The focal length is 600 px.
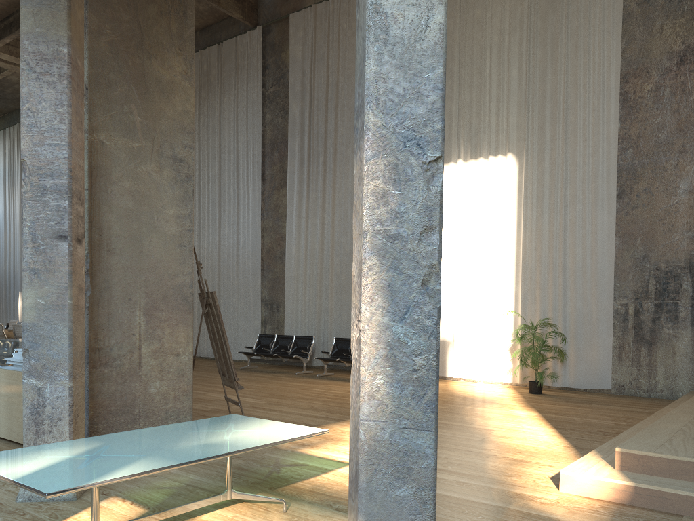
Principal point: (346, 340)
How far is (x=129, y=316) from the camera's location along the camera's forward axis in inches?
209

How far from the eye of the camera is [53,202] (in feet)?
13.3

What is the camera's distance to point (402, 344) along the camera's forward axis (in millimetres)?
2391

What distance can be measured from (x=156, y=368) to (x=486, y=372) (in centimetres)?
762

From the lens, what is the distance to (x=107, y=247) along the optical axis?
5113 mm

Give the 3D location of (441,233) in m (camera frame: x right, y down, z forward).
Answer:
(0.38, -0.43, 2.41)

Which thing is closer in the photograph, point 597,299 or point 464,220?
point 597,299

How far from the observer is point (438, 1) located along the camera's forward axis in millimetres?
2351

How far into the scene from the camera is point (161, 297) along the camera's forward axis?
557cm

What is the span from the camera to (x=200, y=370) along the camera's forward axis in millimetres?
13597

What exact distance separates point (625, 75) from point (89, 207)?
30.6ft

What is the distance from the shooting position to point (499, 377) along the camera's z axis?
1159cm

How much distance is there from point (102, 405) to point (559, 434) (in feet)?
15.8

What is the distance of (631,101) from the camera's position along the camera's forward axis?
33.4ft

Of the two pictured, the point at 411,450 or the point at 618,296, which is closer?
the point at 411,450

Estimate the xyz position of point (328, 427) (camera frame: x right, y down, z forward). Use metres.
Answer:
(-0.22, 1.01, 6.95)

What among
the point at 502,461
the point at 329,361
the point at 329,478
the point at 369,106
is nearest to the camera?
the point at 369,106

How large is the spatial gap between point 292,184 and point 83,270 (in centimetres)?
1092

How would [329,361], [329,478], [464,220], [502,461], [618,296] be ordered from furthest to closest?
[329,361], [464,220], [618,296], [502,461], [329,478]

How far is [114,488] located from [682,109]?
10169mm

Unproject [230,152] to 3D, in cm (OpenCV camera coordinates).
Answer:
(-314, -508, 1608)

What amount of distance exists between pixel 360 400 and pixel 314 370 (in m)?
11.9

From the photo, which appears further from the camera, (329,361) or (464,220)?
(329,361)
